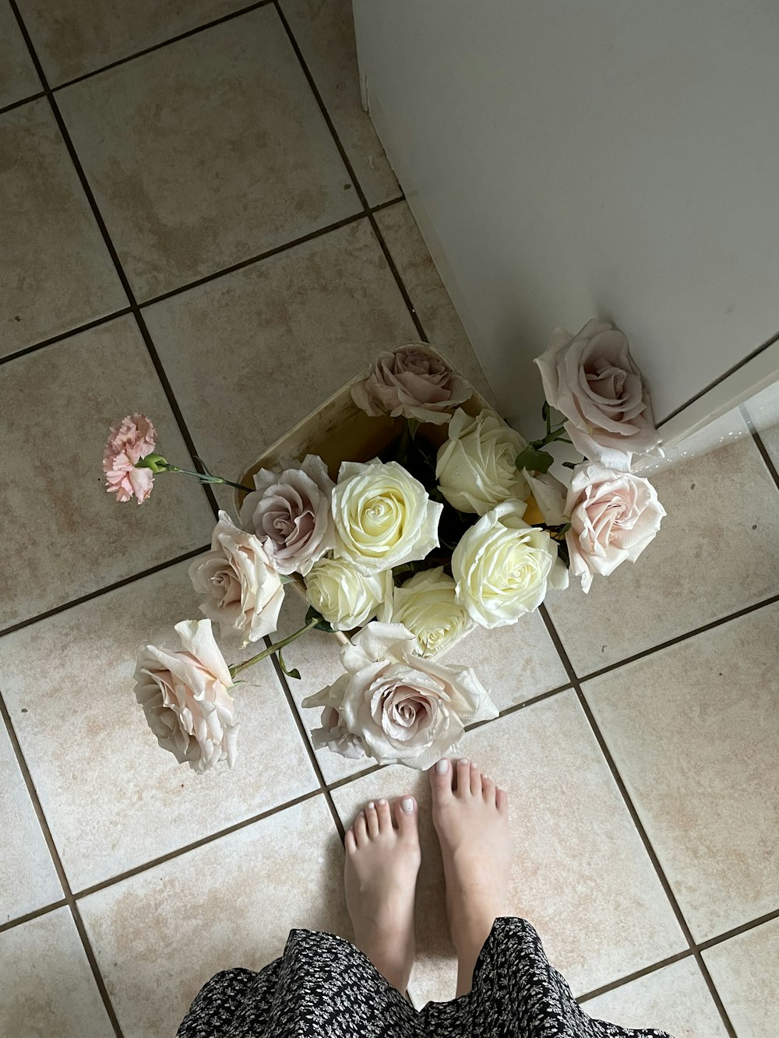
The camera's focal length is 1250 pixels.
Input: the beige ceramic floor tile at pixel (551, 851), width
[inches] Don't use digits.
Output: thirteen inches
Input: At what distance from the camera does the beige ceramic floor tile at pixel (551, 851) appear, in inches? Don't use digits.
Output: fifty-six inches
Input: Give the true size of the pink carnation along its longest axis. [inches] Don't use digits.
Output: three inches
